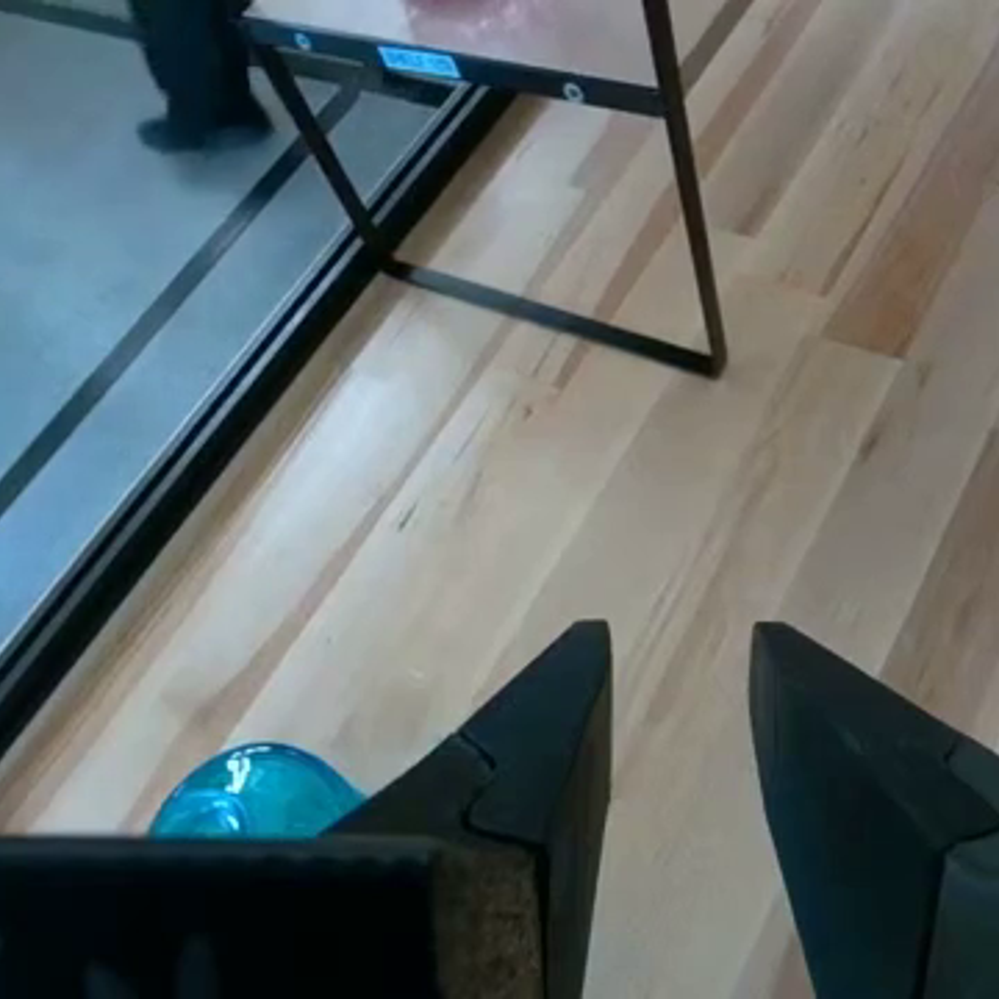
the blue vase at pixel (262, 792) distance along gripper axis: 12.3 centimetres
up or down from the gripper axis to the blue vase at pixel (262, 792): Down
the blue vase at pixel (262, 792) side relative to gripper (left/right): Left
